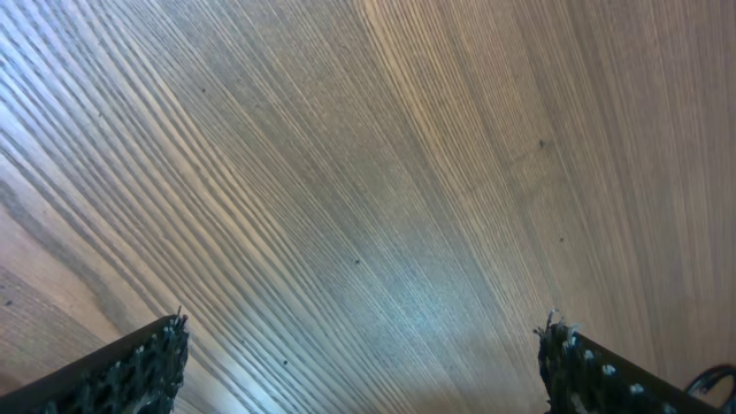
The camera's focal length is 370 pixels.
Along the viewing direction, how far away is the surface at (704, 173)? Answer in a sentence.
It's 14.6 in away.
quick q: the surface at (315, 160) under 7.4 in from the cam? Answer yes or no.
no
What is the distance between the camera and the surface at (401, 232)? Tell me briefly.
11.8 in from the camera.
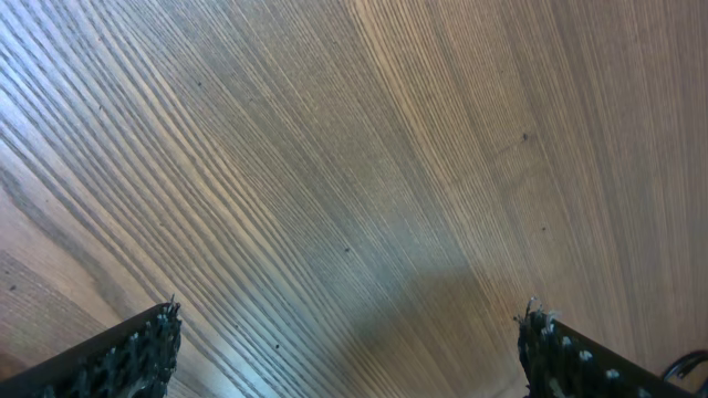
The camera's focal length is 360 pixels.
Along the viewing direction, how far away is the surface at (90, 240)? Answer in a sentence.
It's 9.5 in away.
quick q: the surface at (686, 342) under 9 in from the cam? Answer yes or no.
no
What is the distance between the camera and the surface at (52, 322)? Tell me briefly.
10.0 in from the camera.
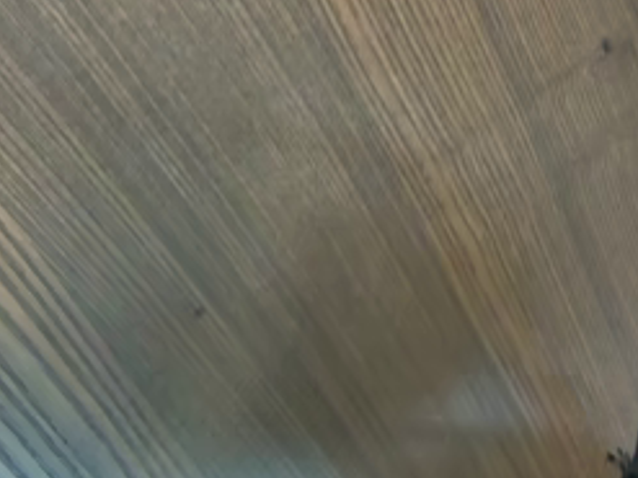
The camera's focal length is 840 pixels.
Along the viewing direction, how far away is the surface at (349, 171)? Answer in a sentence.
It's 11.7 in away.
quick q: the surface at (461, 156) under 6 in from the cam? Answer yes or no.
no
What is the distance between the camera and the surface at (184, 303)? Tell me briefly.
11.6 in from the camera.
